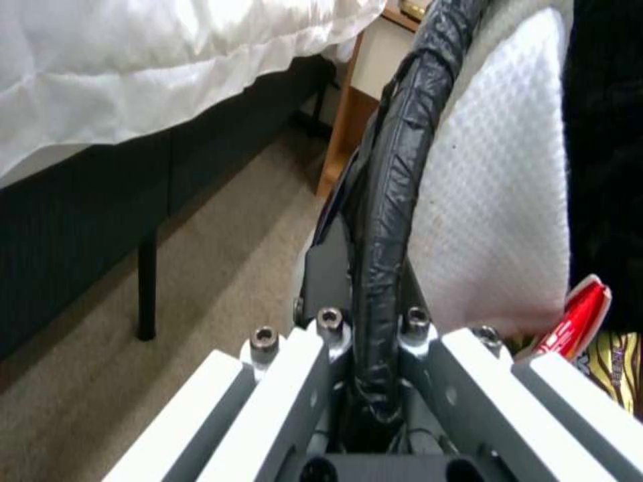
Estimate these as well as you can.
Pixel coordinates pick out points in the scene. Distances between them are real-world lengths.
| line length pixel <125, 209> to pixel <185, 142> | 103 mm |
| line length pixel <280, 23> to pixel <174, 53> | 188 mm |
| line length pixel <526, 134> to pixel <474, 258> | 41 mm |
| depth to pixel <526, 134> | 104 mm |
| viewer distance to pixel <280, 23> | 397 mm |
